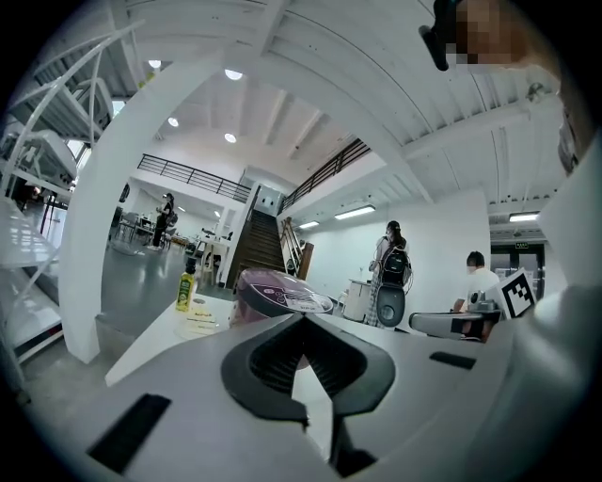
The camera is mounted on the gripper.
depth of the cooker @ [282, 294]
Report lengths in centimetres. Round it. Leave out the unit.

30

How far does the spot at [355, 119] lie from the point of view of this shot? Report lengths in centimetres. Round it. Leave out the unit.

118

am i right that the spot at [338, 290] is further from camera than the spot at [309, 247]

yep

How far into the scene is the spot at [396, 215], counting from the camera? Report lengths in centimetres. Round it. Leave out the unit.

272

